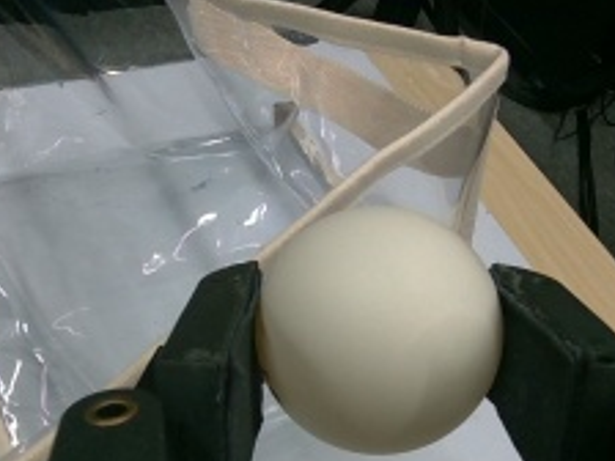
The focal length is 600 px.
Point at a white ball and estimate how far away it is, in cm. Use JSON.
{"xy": [380, 325], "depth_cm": 8.1}
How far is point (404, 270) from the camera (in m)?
0.086
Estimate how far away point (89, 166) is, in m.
0.375
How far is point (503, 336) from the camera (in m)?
0.089
